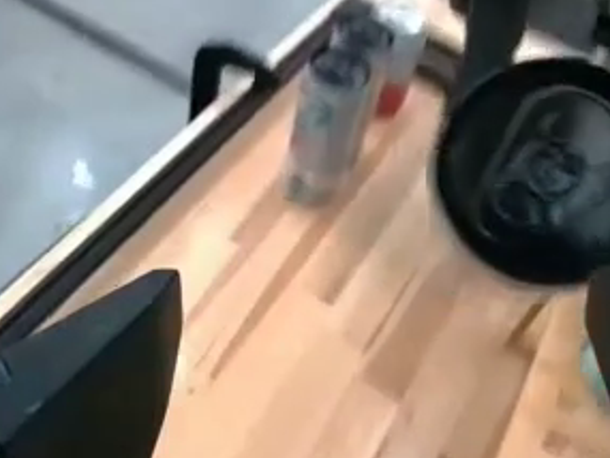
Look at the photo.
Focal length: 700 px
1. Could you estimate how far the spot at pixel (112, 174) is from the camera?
Approximately 1741 millimetres.
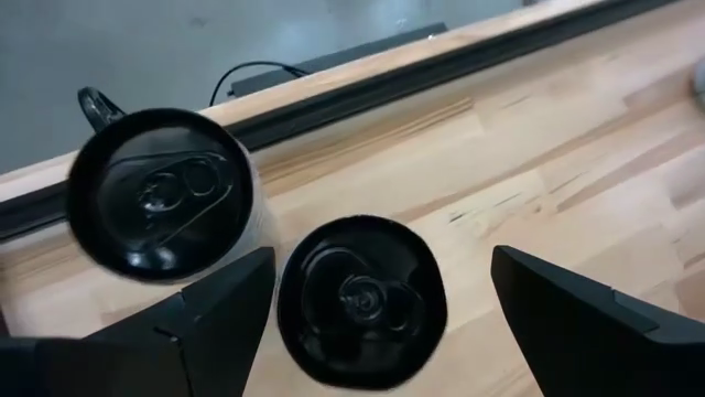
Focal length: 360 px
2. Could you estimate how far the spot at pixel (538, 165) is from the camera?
Approximately 307 millimetres.
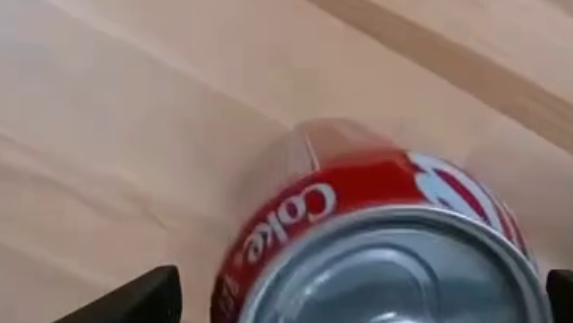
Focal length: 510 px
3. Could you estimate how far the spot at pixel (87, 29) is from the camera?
Approximately 192 millimetres.
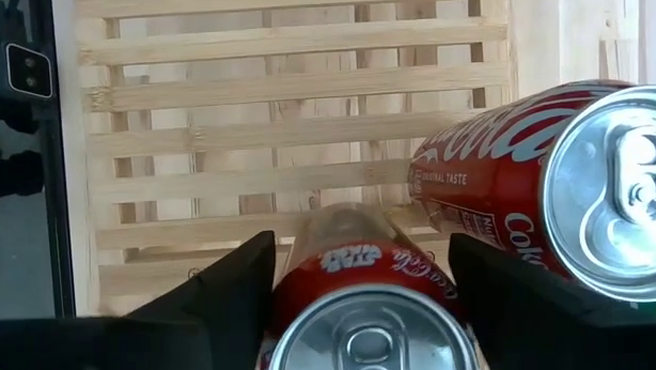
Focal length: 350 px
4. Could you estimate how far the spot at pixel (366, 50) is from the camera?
Approximately 205 millimetres.
